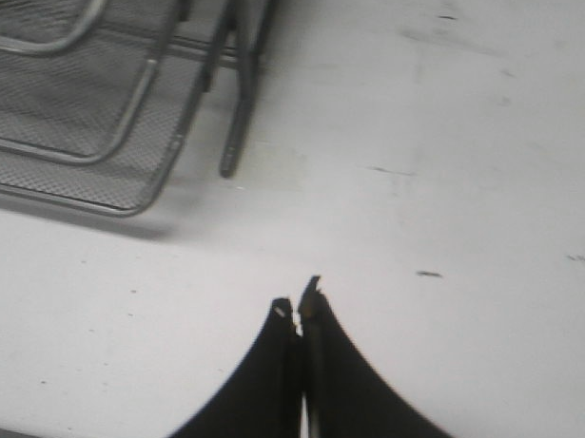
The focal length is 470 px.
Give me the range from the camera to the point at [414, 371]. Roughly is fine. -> Approx. 29 centimeters
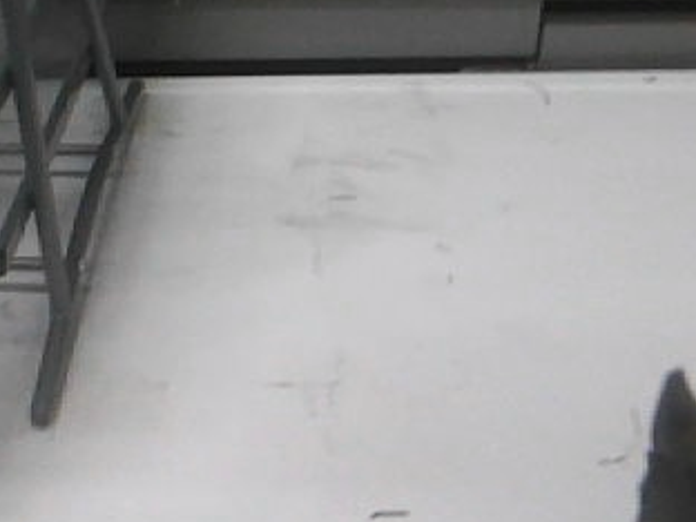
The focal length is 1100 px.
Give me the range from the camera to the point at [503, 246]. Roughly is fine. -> Approx. 58 centimeters
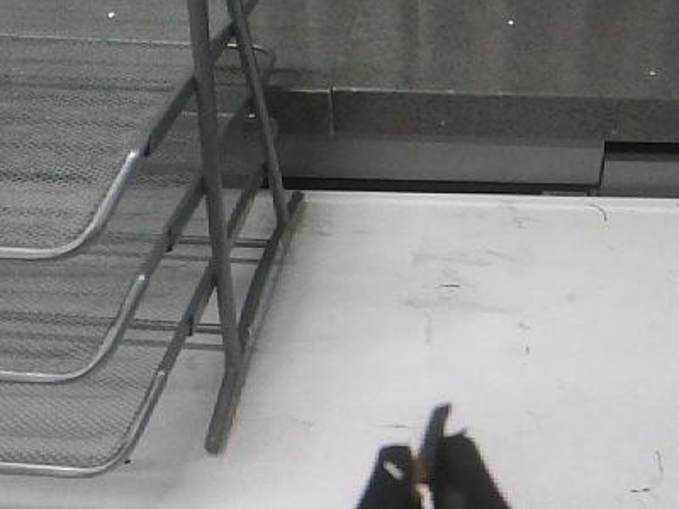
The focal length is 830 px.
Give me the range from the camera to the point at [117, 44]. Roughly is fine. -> Approx. 57 centimeters
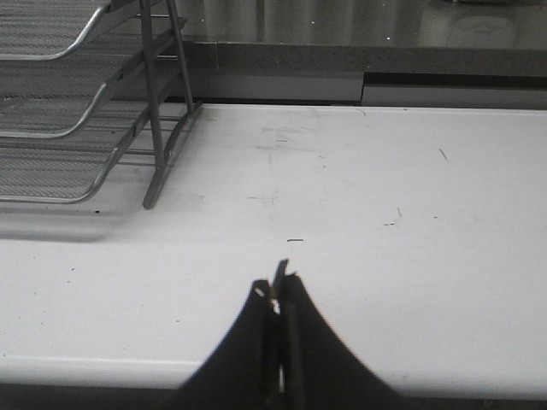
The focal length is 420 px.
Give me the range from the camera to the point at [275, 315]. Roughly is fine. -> Approx. 9 centimeters
